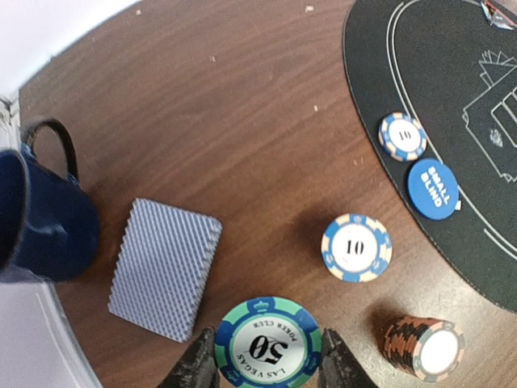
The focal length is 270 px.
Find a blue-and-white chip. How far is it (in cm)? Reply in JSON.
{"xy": [356, 242], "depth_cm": 15.3}
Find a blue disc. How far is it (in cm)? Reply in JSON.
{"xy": [433, 189], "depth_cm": 18.3}
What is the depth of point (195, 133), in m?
0.210
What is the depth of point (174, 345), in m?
0.170
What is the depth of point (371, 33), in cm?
23.1
